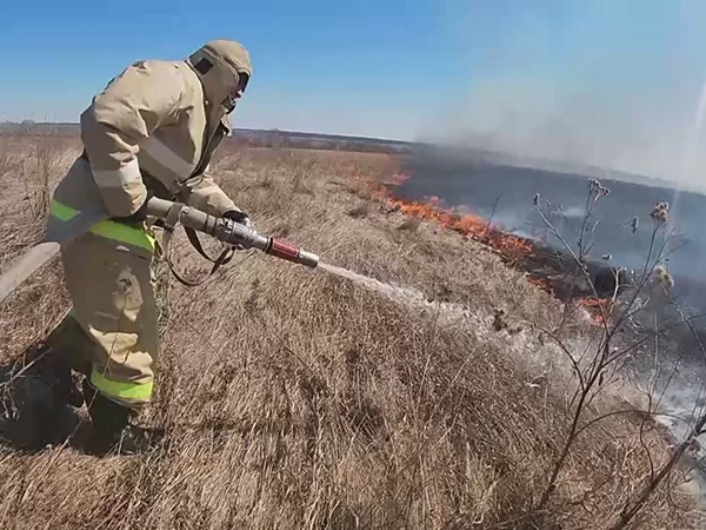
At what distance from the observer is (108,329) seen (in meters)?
2.99

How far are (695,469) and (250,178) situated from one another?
8.46 m

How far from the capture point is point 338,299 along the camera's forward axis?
5.53 metres

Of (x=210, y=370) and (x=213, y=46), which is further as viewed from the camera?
(x=210, y=370)

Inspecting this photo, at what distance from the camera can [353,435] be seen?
3.53 meters

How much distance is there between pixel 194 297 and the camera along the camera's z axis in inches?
199

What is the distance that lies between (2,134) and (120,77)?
7314 millimetres

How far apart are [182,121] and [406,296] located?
3484 mm

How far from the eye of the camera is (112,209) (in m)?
2.78

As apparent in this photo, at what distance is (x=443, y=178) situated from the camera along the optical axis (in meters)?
24.9

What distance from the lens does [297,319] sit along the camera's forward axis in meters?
5.02

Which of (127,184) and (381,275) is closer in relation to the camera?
(127,184)

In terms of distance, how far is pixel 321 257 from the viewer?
7.09m

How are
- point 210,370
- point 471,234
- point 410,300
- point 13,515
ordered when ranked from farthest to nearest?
point 471,234 > point 410,300 > point 210,370 > point 13,515

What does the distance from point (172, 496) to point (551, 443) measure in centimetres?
218

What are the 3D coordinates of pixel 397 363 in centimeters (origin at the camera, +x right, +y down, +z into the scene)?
(32, 71, 460)

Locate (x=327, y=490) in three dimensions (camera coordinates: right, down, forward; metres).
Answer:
(-0.12, 1.08, 3.02)

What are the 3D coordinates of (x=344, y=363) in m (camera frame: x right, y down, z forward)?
(-0.06, 0.69, 4.47)

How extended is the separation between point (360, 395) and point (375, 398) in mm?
104

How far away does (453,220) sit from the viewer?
11905 millimetres

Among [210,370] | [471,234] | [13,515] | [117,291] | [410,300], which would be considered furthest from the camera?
[471,234]

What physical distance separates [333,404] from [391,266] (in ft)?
11.1

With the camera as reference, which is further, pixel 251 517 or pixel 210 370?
pixel 210 370
